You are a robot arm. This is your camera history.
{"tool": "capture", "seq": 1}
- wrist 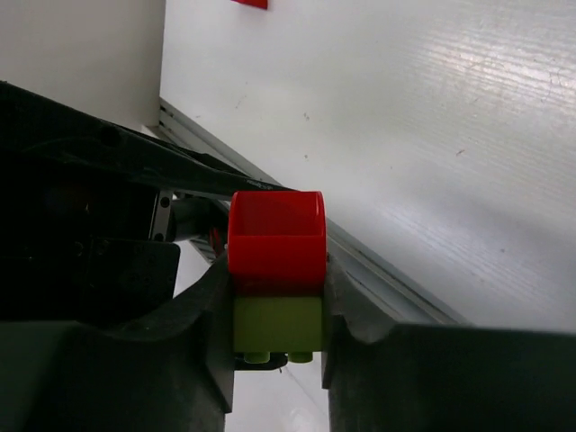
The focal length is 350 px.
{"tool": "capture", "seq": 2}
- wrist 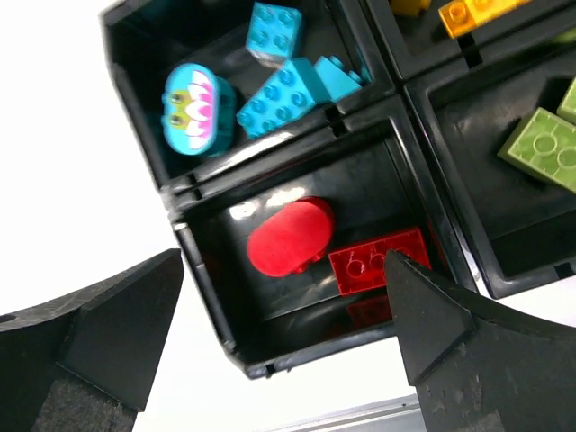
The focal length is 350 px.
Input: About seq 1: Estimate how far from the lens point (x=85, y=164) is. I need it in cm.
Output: Roughly 13.0 centimetres from the viewpoint.
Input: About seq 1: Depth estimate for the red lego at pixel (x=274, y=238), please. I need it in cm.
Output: Roughly 11.3 centimetres.
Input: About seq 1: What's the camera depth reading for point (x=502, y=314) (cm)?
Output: That's 24.3 centimetres.
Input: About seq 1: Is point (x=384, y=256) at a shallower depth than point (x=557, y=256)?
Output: no
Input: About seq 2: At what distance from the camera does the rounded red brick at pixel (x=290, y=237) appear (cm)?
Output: The rounded red brick at pixel (x=290, y=237) sits about 24.1 centimetres away.
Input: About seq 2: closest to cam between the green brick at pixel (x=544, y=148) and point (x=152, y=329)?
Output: Should be point (x=152, y=329).
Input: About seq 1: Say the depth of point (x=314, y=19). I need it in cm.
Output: It's about 33.7 centimetres away.
